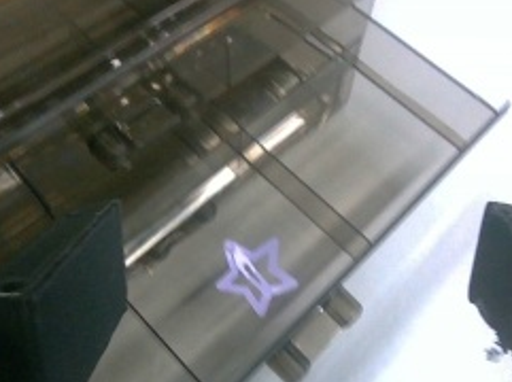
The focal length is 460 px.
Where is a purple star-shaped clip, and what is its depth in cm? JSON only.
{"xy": [245, 281], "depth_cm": 20.2}
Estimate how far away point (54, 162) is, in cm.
12.6
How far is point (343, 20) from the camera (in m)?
0.185
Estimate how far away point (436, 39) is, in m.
0.276
